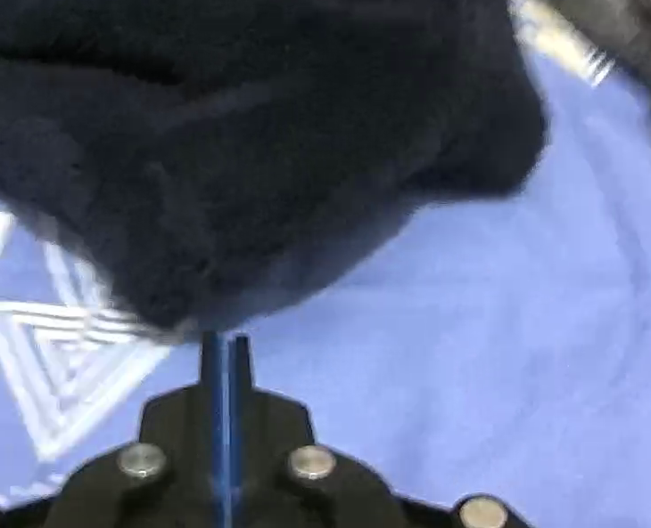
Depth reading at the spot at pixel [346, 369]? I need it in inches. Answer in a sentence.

Measured from the camera, the spot at pixel [346, 369] is 8.9 inches away.

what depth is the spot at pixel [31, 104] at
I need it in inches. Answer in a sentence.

The distance from the camera to the spot at pixel [31, 104] is 9.2 inches.

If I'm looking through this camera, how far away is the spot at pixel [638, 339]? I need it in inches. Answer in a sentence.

The distance between the camera and the spot at pixel [638, 339] comes out to 9.2 inches.

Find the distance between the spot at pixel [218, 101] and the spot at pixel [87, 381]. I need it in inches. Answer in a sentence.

The distance from the spot at pixel [218, 101] to the spot at pixel [87, 381] is 5.2 inches.

